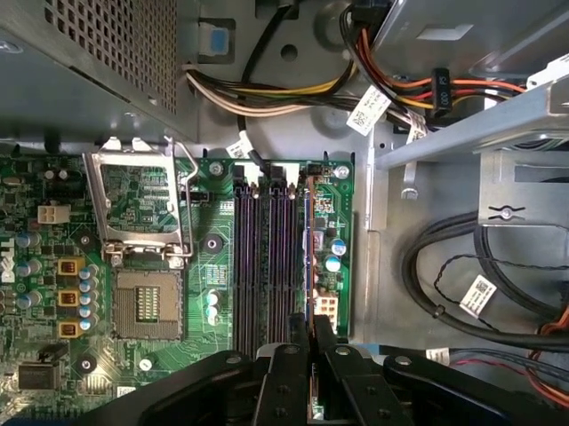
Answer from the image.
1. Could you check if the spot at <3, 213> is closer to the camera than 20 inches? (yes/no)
yes
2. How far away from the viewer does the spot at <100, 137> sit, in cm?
approximately 18.7 centimetres
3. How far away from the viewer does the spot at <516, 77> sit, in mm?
approximately 189 millimetres
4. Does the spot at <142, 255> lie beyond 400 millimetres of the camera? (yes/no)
no
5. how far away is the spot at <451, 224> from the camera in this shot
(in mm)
approximately 208 millimetres
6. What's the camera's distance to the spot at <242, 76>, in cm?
approximately 20.6 centimetres
